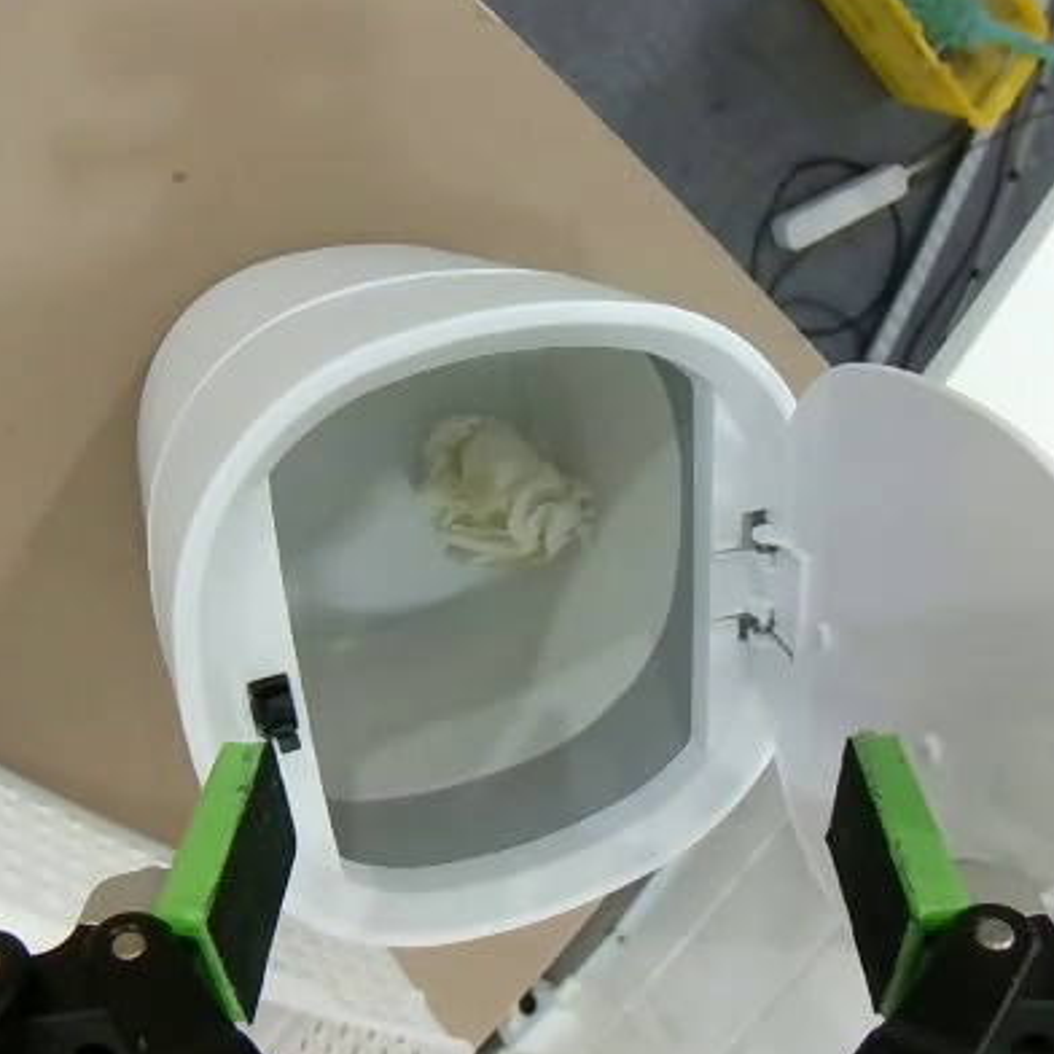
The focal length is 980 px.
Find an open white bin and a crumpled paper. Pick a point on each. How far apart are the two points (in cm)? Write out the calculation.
Open white bin: at (205, 490), depth ≈ 14.7 cm
Crumpled paper: at (504, 490), depth ≈ 28.6 cm
Gap across the image ≈ 3.7 cm
Depth gap = 28.6 - 14.7 = 13.9 cm
Straight-line distance = sqrt(gap across the image^2 + depth gap^2) = sqrt(3.7^2 + 13.9^2) = 14.4 cm
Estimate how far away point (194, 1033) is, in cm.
7.5
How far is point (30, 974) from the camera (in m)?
0.08
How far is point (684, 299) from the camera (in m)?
0.33
